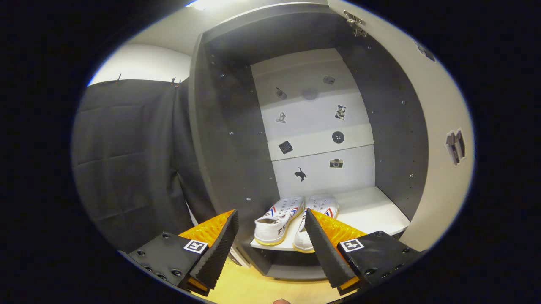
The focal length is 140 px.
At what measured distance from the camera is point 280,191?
0.445m

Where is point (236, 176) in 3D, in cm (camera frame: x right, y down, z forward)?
(-7.2, 4.2, 25.5)

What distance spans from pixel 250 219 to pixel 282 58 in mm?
609

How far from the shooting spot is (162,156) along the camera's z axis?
24.78 inches

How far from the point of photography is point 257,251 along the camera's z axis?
25.2cm

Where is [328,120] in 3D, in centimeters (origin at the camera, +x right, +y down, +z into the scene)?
(16.5, -13.1, 38.7)

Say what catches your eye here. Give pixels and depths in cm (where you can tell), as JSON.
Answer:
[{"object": "black cloth wall", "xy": [127, 160]}, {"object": "shoe cabinet", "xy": [228, 139], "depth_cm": 25.5}, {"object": "white bottom shelf", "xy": [372, 211], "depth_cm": 24.2}]

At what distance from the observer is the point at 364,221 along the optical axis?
0.734 feet

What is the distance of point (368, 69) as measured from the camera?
21.8 centimetres

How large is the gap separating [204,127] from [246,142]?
0.427 feet

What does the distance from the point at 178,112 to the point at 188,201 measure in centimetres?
66.5

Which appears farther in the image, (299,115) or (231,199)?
(299,115)

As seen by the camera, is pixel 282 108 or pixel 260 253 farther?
pixel 282 108

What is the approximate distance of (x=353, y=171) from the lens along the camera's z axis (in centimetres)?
37.6

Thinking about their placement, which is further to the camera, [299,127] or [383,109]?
[299,127]

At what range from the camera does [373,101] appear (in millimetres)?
272

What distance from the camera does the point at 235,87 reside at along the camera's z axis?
313mm

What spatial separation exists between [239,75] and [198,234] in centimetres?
44.8
